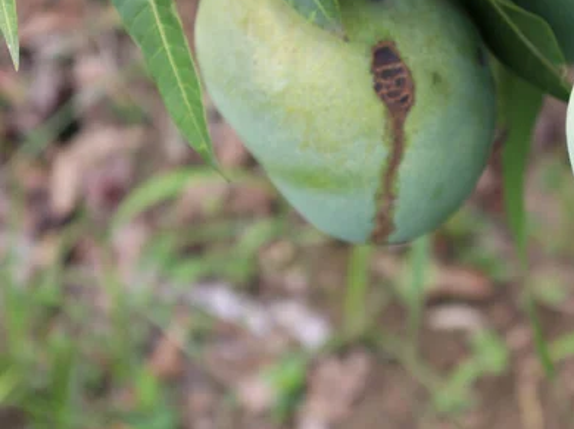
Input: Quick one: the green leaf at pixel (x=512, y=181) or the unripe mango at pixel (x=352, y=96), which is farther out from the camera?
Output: the green leaf
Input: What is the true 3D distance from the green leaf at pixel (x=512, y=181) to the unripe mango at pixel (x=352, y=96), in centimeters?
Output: about 8.8 cm
